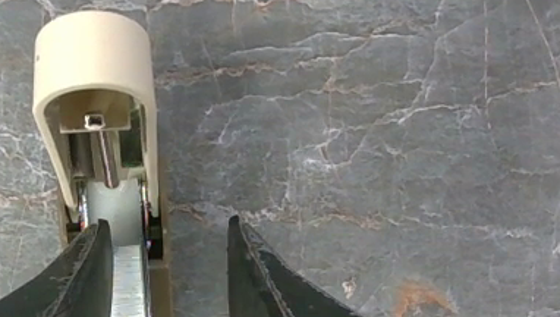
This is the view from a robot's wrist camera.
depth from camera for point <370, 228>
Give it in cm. 19.1
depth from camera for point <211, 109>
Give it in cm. 17.8
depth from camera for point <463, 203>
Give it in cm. 19.6
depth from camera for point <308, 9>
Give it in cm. 18.2
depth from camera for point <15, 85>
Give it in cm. 16.6
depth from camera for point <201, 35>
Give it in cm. 17.6
